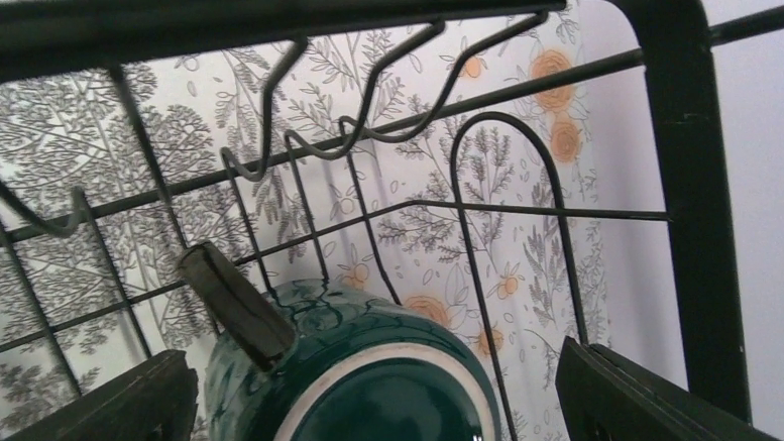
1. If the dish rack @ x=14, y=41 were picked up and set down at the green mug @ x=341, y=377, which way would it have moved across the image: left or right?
right
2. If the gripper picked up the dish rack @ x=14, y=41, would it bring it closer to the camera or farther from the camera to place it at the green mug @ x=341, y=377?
farther
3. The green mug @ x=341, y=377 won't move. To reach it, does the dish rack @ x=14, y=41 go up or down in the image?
down
